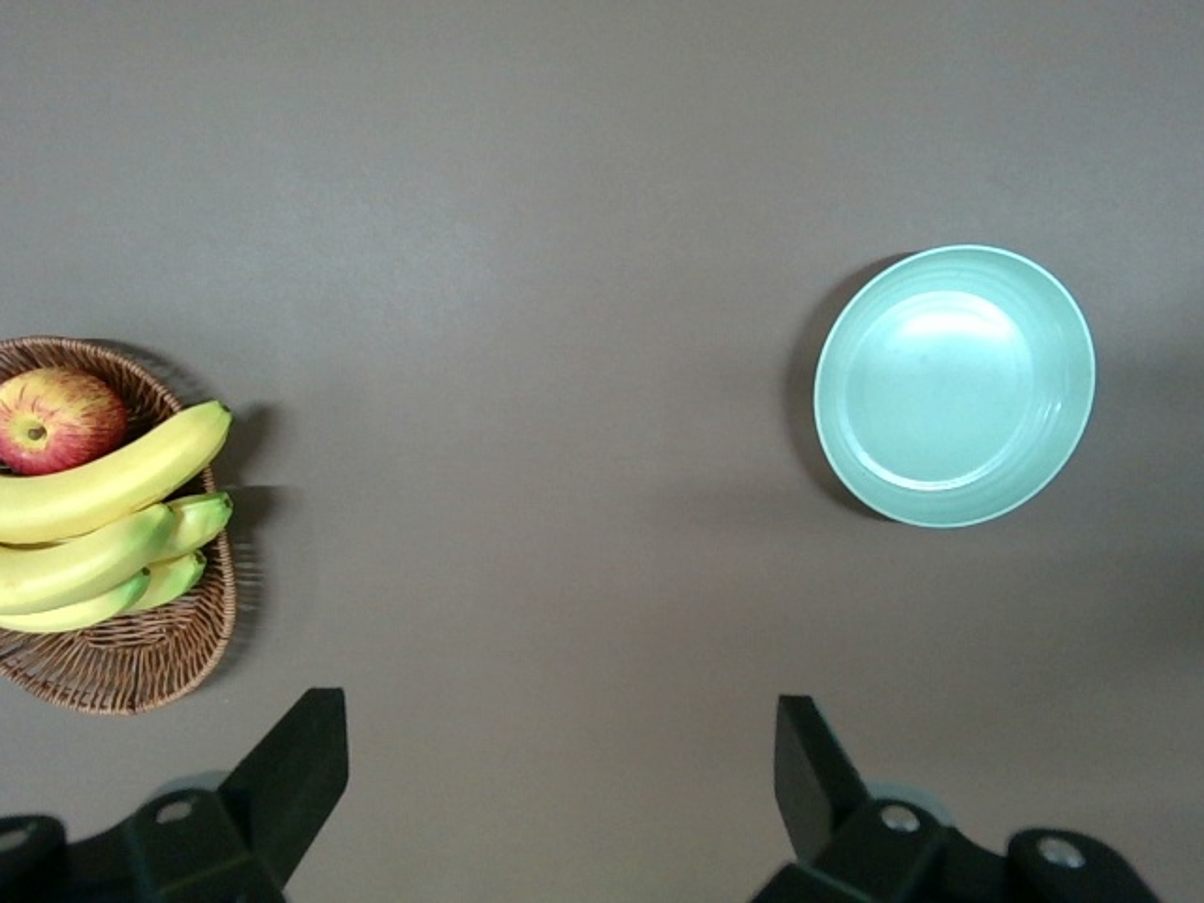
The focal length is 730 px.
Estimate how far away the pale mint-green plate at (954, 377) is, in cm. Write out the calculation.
Real size ≈ 19.8 cm
Edges: (954, 247), (954, 525)
Size in the image = 525 − 247 = 278 px
Depth = focal length × real size / size in the image = 730 × 19.8 / 278 = 52.0 cm
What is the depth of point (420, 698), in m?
0.576
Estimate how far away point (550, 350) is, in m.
0.524
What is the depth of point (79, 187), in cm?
49.8
